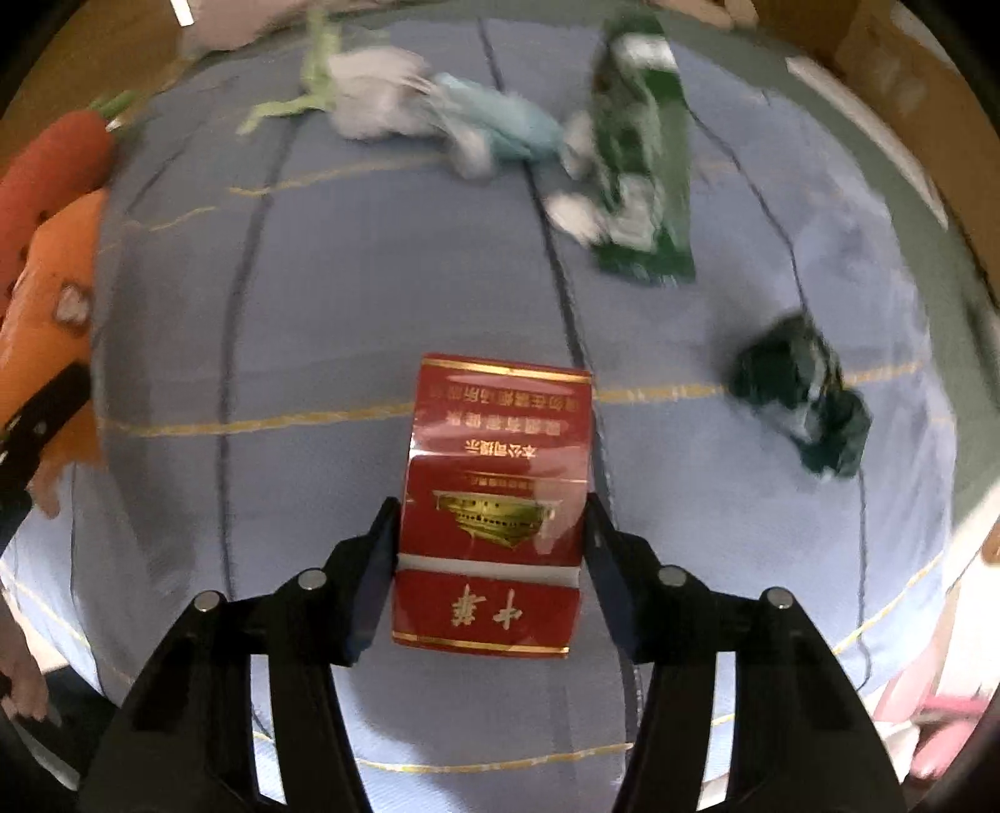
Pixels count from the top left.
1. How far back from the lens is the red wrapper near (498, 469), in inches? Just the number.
4.2
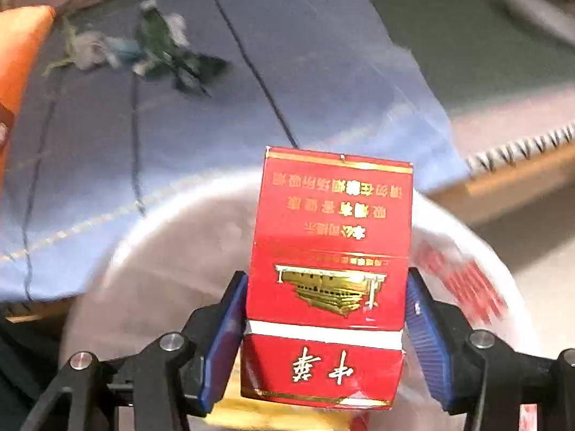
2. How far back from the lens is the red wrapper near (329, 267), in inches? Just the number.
4.2
